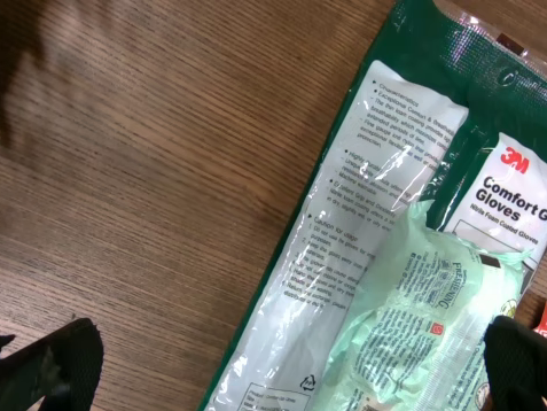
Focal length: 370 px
I'm aiming for the package at pixel (417, 110): left or right from here? Format: JSON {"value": "right"}
I'm aiming for the pale green packet: left or right from here? Format: JSON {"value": "right"}
remaining fingertip advance to the package at pixel (417, 110)? Report lengths in cm. Format: JSON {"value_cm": 10.9}
From the fingertips, how far forward (along the gripper axis) is the pale green packet? Report lengths in cm. Format: JSON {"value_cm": 5.1}
